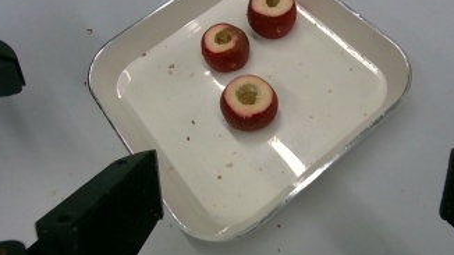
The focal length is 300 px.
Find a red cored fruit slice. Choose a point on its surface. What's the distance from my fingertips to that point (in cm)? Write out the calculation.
Where the fingertips would meet: at (296, 156), depth ≈ 11.2 cm
Red cored fruit slice: at (249, 102), depth ≈ 16.3 cm
Forward = object depth - fingertip depth = 16.3 - 11.2 = 5.1 cm
Right of the fingertips ≈ -2.1 cm
Down from the fingertips ≈ -2.6 cm
Distance = √(forward² + right² + down²) = √(5.1² + (-2.1)² + (-2.6)²) = 6.1 cm
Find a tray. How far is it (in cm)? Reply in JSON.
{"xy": [334, 67], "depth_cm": 18.4}
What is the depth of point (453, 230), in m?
0.15
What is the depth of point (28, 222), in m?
0.17
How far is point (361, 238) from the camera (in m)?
0.15
